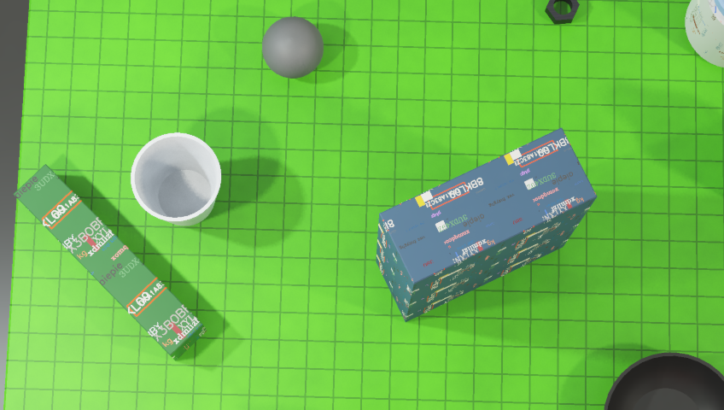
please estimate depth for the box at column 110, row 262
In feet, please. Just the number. 5.0
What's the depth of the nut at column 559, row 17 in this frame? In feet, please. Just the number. 5.3
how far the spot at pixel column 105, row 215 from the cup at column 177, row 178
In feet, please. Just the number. 0.2
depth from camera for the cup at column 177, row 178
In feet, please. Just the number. 5.2
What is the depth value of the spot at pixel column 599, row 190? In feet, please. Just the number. 5.2
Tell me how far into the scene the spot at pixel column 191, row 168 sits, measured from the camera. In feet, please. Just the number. 5.2
